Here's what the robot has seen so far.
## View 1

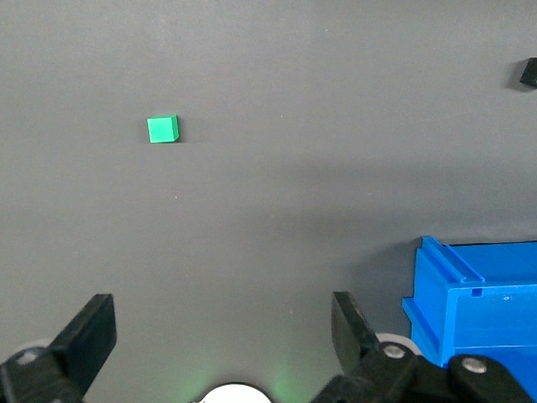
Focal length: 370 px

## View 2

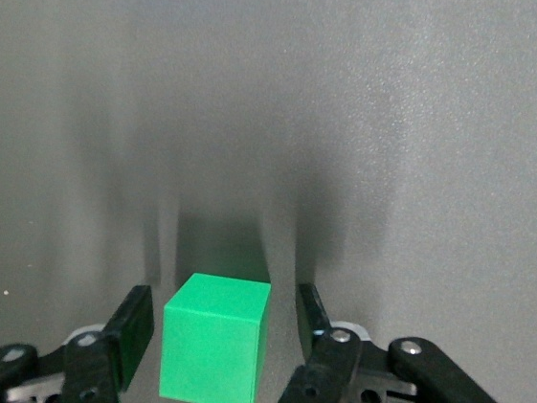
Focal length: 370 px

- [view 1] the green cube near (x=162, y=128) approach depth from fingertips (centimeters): 38.6
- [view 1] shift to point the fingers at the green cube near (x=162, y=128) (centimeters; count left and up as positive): [11.5, 10.0]
